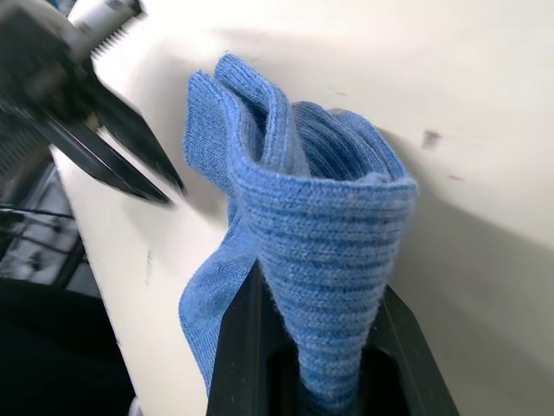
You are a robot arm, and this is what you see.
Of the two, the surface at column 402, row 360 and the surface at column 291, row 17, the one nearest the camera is the surface at column 402, row 360.
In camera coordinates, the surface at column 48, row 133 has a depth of one hundred forty-seven millimetres.
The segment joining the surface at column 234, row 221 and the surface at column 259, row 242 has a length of seventy millimetres.
